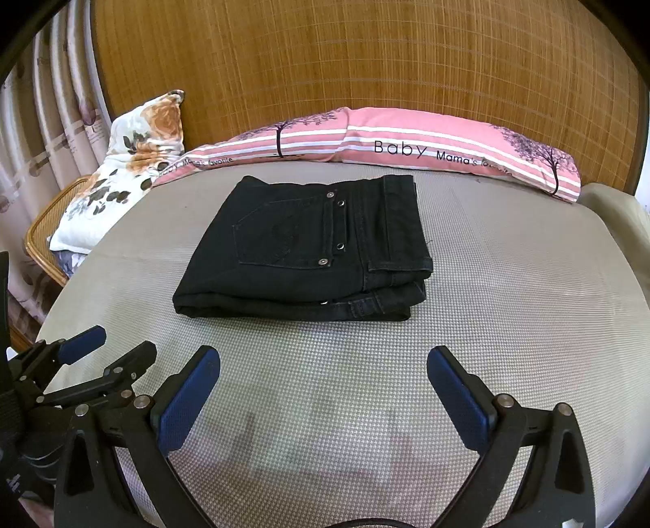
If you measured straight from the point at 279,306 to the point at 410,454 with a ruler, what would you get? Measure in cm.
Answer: 16.3 cm
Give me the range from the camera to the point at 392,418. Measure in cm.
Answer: 16.4 cm
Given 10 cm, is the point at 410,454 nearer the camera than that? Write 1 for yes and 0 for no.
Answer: 0
